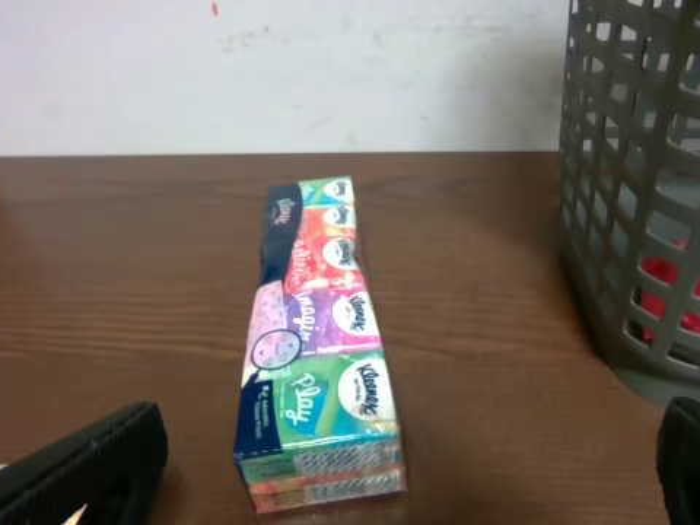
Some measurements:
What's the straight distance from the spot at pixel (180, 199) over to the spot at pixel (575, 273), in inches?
16.0 in
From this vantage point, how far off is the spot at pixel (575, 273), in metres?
0.344 m
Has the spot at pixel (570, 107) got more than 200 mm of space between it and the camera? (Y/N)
Y
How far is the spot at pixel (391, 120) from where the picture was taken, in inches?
22.8 in
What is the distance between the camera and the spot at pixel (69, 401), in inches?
12.0 in
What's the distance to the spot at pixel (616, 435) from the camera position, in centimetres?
25.2 cm
